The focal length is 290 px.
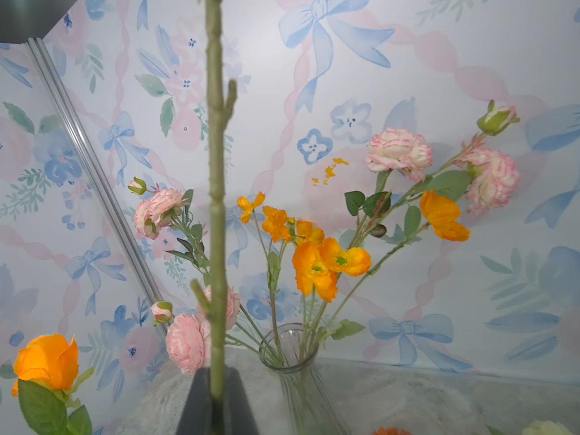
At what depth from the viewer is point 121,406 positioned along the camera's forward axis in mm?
748

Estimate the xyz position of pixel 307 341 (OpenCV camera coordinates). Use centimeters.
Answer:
(2.1, 17.4, 45.9)

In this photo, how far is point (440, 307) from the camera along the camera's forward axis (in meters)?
0.63

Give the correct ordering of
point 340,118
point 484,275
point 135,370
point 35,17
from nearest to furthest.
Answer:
1. point 340,118
2. point 484,275
3. point 35,17
4. point 135,370

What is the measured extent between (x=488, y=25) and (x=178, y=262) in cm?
77.4

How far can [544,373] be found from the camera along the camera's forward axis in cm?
61.6

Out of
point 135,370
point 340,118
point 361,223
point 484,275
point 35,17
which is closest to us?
point 361,223

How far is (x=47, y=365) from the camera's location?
0.25 m

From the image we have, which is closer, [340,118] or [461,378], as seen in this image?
[340,118]

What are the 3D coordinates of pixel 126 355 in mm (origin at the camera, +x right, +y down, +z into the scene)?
(-490, 387, 791)

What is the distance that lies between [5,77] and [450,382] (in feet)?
3.79

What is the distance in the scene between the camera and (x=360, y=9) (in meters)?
0.48

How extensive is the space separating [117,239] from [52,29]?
557mm

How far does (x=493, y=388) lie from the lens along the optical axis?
1.993ft

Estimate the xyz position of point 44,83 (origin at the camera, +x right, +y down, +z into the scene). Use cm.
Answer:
(-66.4, -34.6, 66.6)

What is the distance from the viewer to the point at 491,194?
15.65 inches

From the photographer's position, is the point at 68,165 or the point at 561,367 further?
the point at 68,165

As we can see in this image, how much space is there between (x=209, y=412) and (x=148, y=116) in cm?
72.9

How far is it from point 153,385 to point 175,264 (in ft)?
1.09

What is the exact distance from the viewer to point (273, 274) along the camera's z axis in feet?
1.58

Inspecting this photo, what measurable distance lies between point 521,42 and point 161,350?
1.05 m

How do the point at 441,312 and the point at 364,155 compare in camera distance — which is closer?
the point at 364,155

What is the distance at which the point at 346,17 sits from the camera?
0.49m
